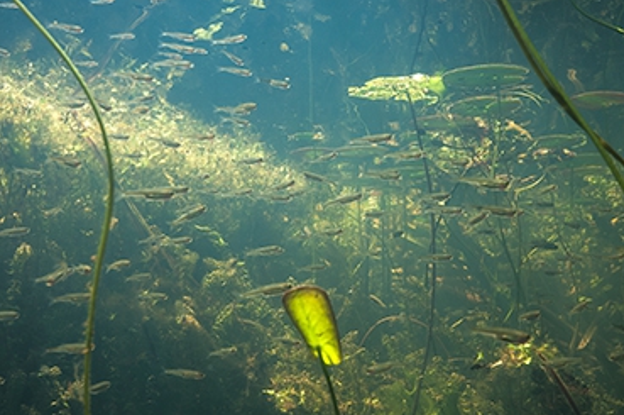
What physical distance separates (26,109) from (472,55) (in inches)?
375

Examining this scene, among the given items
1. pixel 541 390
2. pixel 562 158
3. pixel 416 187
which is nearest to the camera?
pixel 541 390

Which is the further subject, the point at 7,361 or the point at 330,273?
the point at 330,273

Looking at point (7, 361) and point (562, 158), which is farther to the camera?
point (562, 158)

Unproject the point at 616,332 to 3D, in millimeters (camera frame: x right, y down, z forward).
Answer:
(4707, 1937, 7939)

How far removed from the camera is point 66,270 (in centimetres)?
642

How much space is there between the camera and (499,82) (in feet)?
23.1

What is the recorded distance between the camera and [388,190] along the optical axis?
1196 cm

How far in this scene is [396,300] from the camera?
9.18m

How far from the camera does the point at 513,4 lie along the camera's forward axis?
1009 cm

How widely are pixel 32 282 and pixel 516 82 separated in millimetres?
6938

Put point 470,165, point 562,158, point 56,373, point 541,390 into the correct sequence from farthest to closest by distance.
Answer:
point 562,158, point 470,165, point 56,373, point 541,390

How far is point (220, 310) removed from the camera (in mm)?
7820

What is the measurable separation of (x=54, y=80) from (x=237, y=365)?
12.3 meters

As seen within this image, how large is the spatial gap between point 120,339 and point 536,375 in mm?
5138

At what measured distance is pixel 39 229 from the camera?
8.01 metres

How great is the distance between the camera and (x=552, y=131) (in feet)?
37.8

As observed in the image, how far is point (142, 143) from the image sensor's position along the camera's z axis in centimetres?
1114

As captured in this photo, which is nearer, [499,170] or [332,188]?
[499,170]

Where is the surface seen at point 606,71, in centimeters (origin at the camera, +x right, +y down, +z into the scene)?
(567, -257, 1031)

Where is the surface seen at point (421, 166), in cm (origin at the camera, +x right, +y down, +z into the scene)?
(204, -72, 987)

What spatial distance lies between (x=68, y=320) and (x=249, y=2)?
19695mm

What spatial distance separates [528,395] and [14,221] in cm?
719
